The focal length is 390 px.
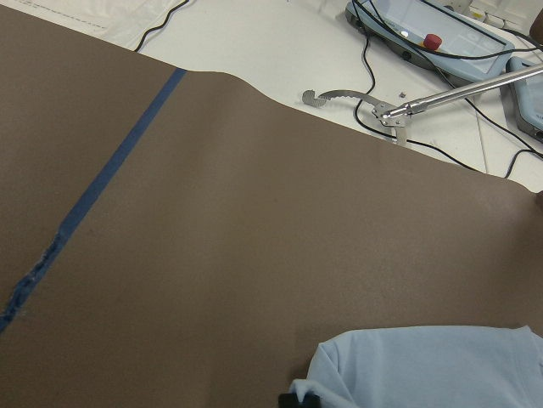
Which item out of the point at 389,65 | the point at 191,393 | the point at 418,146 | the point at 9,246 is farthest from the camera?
the point at 389,65

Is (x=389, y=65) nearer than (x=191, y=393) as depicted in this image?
No

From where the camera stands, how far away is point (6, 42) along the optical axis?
33.4 centimetres

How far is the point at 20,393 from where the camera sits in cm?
19.0

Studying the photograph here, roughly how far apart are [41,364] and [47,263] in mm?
59

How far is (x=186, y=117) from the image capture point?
0.332 meters

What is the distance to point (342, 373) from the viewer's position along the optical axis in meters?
0.233

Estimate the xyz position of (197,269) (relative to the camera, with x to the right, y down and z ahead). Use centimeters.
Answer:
(-4.8, 4.0, 25.2)

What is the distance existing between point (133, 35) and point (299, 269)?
1.526 ft

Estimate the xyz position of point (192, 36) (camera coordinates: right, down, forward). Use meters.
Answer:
(-0.121, -0.257, 0.597)

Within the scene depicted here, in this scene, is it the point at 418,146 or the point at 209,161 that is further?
the point at 418,146

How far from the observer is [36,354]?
20.2 centimetres

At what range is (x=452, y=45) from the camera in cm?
71.9

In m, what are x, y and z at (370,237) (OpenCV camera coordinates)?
(0.075, 0.024, 0.303)

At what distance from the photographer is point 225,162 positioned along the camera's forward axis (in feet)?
1.026

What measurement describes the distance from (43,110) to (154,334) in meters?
0.196

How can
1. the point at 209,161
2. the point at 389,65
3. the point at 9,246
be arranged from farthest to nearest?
the point at 389,65 → the point at 209,161 → the point at 9,246

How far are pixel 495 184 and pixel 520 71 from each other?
1.314 ft

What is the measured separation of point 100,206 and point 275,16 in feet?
1.830

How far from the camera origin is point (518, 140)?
2.098 feet

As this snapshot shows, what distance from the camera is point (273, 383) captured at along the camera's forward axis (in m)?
0.221

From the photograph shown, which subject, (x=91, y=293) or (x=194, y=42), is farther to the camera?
(x=194, y=42)

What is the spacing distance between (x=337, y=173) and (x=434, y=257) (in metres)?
0.102
